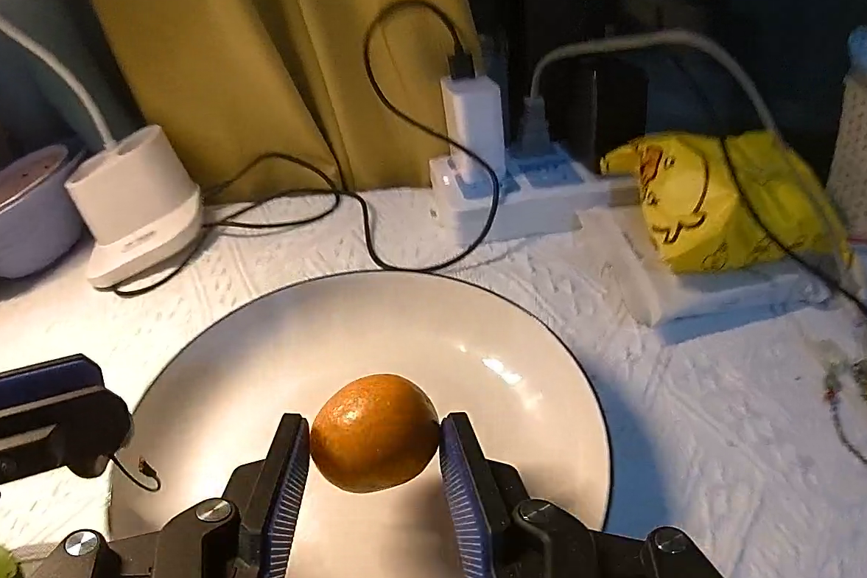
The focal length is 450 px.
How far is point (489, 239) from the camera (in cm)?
24.9
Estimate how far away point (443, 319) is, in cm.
19.2
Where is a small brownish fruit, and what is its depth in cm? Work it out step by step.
Position in the image: (373, 437)
Edge pixels: (322, 474), (427, 396)
Size in the image = √((427 − 322)² + (474 − 396)²) = 131 px
Real size ≈ 3.5 cm
Depth = focal length × real size / size in the image = 450 × 3.5 / 131 = 12.0 cm
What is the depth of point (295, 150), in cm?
32.2
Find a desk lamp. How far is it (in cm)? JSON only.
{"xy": [127, 188], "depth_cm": 29.2}
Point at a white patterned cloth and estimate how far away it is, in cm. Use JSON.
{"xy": [729, 450], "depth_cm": 13.2}
